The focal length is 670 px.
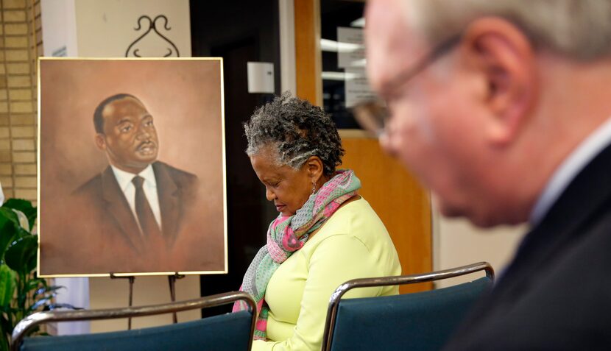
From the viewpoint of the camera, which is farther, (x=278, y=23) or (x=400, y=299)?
(x=278, y=23)

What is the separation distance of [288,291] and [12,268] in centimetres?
194

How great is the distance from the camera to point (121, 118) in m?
3.05

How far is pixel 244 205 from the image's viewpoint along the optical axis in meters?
3.56

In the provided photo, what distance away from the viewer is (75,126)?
302 cm

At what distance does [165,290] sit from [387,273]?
6.38 feet

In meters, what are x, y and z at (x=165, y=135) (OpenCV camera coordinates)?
(-0.65, -0.19, 3.09)

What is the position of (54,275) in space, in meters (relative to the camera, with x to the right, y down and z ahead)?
(-1.11, 0.44, 2.94)

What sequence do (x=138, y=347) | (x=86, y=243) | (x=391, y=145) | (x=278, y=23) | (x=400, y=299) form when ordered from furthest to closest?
(x=278, y=23) > (x=86, y=243) > (x=400, y=299) > (x=138, y=347) > (x=391, y=145)

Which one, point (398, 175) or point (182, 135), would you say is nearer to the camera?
point (182, 135)

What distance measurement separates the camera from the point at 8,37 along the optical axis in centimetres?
420

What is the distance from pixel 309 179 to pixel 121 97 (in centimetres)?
143

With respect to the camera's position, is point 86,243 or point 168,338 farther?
point 86,243

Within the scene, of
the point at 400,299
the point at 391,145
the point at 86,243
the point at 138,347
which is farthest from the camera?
the point at 86,243

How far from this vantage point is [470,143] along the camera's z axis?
44cm

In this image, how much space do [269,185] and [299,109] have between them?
243mm

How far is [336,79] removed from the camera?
3803 millimetres

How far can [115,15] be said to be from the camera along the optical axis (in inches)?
130

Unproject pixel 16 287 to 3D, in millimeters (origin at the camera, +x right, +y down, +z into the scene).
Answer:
(-1476, 572, 3408)

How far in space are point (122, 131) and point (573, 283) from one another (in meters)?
2.86

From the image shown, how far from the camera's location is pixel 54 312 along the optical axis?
115 centimetres

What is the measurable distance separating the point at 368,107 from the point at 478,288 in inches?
41.4

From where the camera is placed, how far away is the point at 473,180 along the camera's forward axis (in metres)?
0.46
